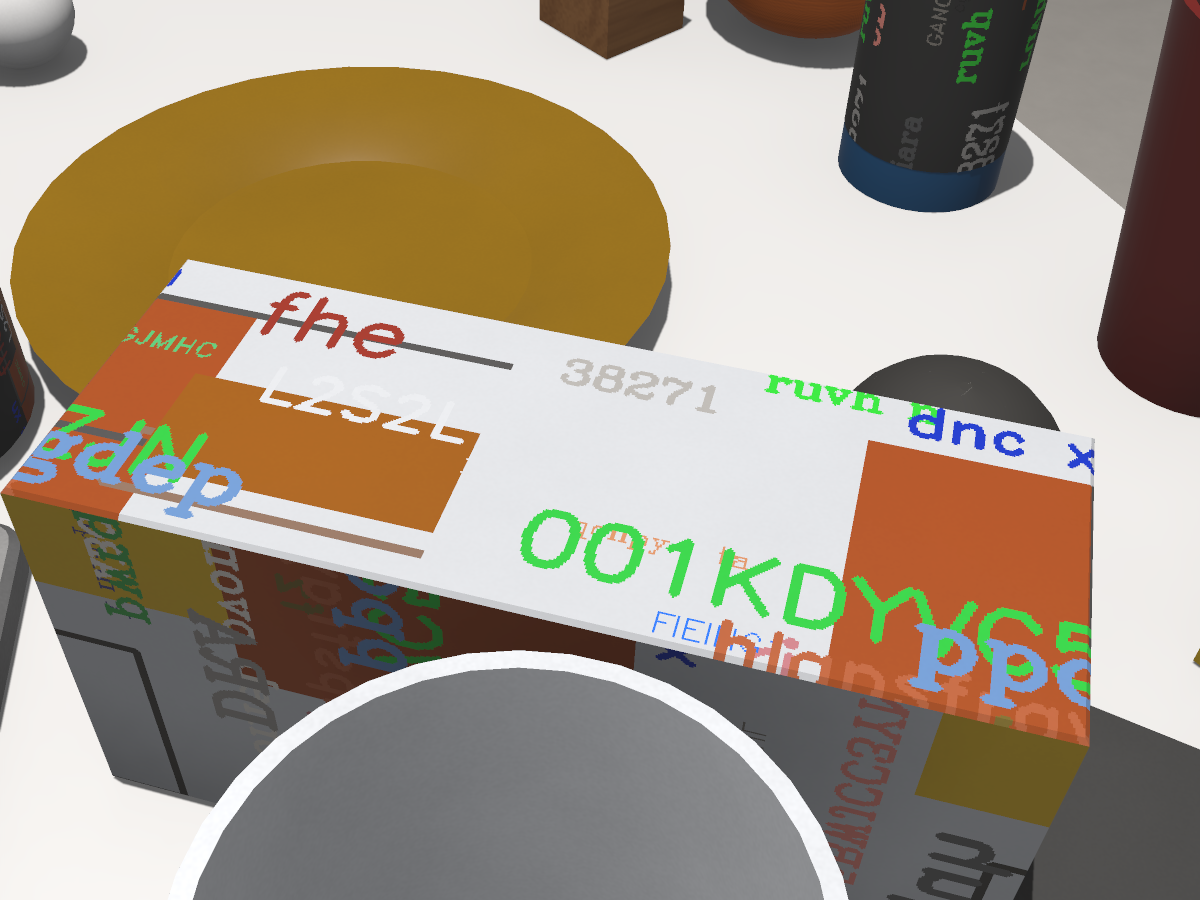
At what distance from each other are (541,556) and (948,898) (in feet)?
0.302

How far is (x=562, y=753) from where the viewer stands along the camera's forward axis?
203 mm

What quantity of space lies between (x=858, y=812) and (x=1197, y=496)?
17.8 cm

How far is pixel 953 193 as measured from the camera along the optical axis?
0.438m

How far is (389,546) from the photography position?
0.723 feet

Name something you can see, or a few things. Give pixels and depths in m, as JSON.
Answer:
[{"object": "plate", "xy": [347, 208], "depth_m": 0.427}]

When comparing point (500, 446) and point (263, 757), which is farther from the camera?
point (500, 446)

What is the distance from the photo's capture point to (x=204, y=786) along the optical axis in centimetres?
27.9

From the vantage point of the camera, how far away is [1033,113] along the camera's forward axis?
214.2 cm

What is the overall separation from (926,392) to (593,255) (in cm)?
13.5

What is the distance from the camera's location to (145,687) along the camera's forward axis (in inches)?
10.17

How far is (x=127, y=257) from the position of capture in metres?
0.398

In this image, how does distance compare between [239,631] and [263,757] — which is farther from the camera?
[239,631]

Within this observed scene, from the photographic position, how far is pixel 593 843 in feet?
0.702

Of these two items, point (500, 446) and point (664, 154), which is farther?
point (664, 154)

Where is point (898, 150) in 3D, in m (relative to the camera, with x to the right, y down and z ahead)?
(0.093, -0.093, 0.430)

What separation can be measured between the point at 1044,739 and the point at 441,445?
0.107 metres

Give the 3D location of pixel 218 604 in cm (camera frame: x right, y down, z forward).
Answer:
(-6.4, 2.6, 23.3)
